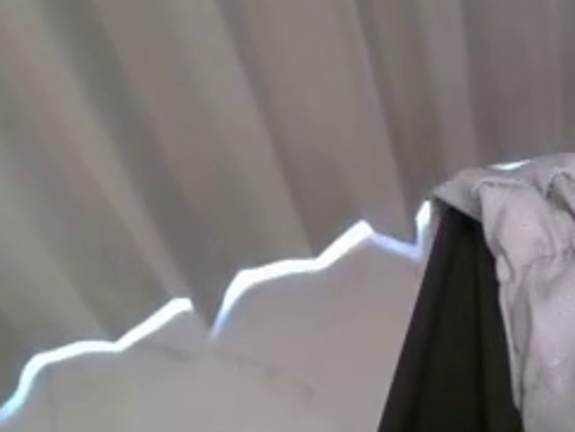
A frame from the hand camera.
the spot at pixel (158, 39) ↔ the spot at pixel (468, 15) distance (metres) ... 0.51
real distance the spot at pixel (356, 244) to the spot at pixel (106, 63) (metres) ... 0.61
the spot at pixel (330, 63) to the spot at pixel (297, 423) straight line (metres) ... 0.61
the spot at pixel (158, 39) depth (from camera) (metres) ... 1.25
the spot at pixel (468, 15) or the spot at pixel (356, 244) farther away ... spot at pixel (356, 244)
